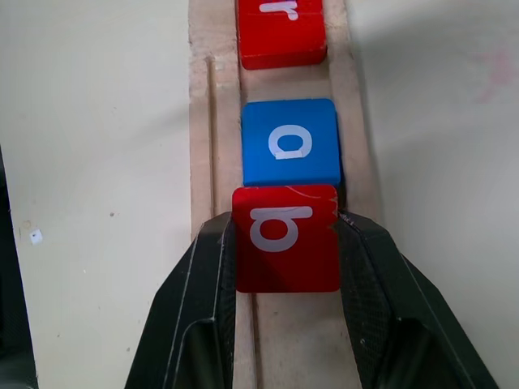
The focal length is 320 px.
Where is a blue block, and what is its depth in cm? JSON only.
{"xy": [289, 135], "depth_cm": 11.4}
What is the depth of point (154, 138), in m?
0.141
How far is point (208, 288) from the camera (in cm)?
6.5
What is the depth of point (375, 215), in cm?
11.9
